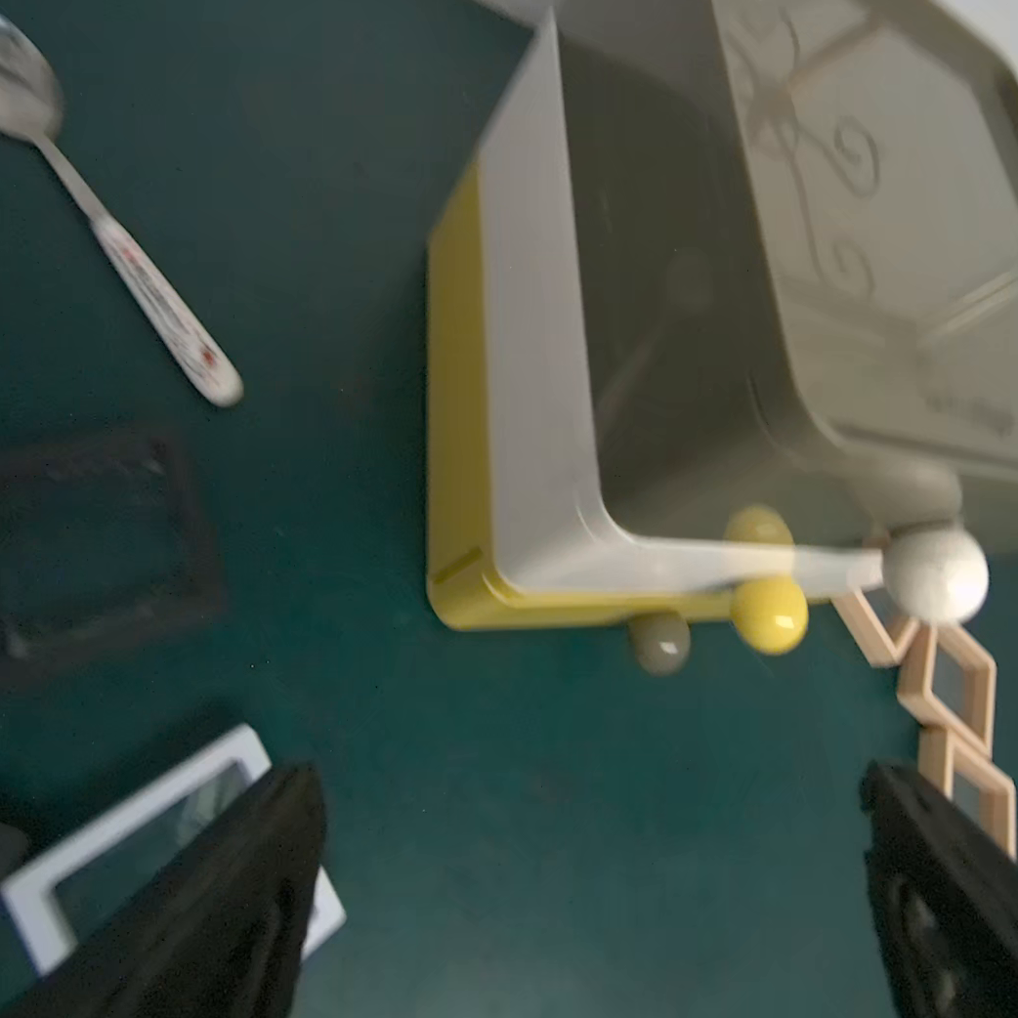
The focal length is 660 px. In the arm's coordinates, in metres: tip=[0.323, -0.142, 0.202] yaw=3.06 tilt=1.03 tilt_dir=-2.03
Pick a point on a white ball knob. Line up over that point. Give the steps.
White ball knob: pixel (932, 555)
Going straight down, the gripper lands at: (321, 790)
Error right in the image ~ 0.119 m
Error up in the image ~ 0.056 m
Image right, in the arm's axes = (cos(yaw), sin(yaw)) = (cos(3.06), sin(3.06)) = (-0.997, 0.082)
Image up, in the arm's axes = (-sin(yaw), cos(yaw)) = (-0.082, -0.997)
Move = error right * image right + error up * image up = 0.119 * (-0.997, 0.082) + 0.056 * (-0.082, -0.997) = (-0.123, -0.046) m
New position = tip + move = (0.323, -0.142) + (-0.123, -0.046) = (0.200, -0.188) m
Length of the move = sqrt((-0.123)**2 + (-0.046)**2) = 0.131 m
Lined up before moving (within 0.02 m)? 0.131 >= 0.02, so no
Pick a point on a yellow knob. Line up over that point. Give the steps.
Yellow knob: pixel (770, 600)
Going straight down, the gripper lands at: (321, 790)
Error right in the image ~ 0.127 m
Error up in the image ~ 0.059 m
Image right, in the arm's axes = (cos(yaw), sin(yaw)) = (cos(3.06), sin(3.06)) = (-0.997, 0.082)
Image up, in the arm's axes = (-sin(yaw), cos(yaw)) = (-0.082, -0.997)
Move = error right * image right + error up * image up = 0.127 * (-0.997, 0.082) + 0.059 * (-0.082, -0.997) = (-0.131, -0.048) m
New position = tip + move = (0.323, -0.142) + (-0.131, -0.048) = (0.192, -0.190) m
Length of the move = sqrt((-0.131)**2 + (-0.048)**2) = 0.140 m
Lined up before moving (within 0.02 m)? 0.140 >= 0.02, so no
